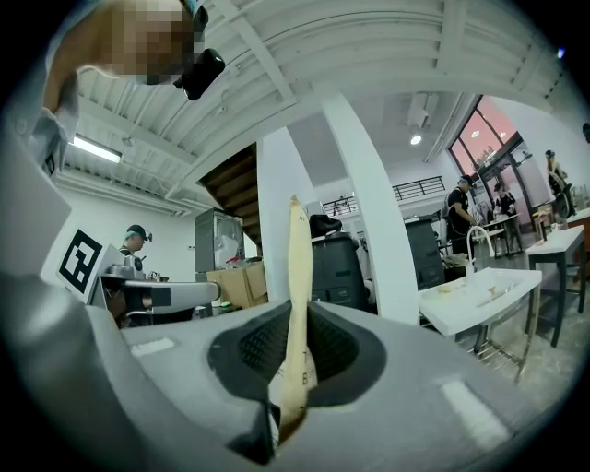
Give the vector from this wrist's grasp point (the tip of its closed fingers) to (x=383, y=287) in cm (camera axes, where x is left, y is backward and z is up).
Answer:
(-45.8, -52.9, -23.5)

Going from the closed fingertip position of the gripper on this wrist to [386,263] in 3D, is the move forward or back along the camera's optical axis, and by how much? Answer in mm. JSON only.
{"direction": "forward", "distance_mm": 541}

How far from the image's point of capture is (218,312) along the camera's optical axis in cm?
86.4

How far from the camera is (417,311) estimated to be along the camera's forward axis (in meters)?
0.537

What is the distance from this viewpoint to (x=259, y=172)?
1419 millimetres

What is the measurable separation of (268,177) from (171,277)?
9.878 feet

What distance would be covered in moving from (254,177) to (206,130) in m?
1.029

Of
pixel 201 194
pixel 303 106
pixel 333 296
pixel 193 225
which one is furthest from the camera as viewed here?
pixel 193 225

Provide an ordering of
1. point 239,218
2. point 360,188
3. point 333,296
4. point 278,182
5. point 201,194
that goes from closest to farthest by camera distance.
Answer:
point 360,188 < point 333,296 < point 278,182 < point 239,218 < point 201,194

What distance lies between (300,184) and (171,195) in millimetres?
2537

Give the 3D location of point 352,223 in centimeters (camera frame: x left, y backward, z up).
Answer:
(-238.6, -573.7, 37.6)

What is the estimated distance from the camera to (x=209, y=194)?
2.504 metres

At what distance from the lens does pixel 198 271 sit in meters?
1.670

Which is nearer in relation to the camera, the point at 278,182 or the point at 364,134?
the point at 364,134

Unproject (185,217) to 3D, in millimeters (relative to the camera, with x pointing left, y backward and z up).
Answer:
(2811, -2956, 384)

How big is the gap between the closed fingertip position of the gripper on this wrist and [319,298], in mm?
1075

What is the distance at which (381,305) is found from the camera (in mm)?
620

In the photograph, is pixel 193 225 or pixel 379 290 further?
pixel 193 225

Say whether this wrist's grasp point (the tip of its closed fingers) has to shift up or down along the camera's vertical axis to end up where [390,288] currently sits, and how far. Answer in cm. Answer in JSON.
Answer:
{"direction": "down", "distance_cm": 23.9}

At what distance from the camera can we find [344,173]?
634.1 centimetres

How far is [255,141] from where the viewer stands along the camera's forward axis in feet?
5.124

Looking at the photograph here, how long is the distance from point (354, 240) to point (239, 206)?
91.18 inches

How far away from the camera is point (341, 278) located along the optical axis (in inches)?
40.23

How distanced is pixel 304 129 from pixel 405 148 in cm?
484.0

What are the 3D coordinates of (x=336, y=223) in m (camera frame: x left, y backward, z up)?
(-0.396, -1.351, 0.087)

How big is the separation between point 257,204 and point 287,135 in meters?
1.613

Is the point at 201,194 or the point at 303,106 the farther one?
the point at 201,194
